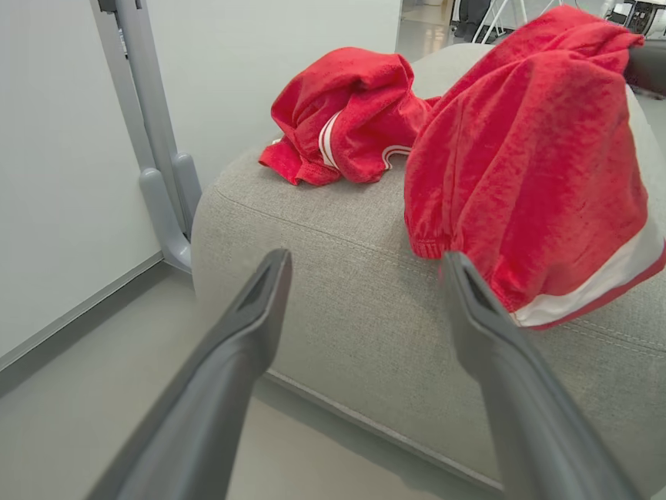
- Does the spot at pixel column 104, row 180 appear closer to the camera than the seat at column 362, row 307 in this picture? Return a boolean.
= false
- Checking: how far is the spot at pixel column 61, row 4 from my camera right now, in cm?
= 47
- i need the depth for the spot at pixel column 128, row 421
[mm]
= 498
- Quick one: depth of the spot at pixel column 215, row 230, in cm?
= 42
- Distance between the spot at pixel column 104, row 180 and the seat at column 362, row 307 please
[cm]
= 47
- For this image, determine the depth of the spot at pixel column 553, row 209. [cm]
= 21
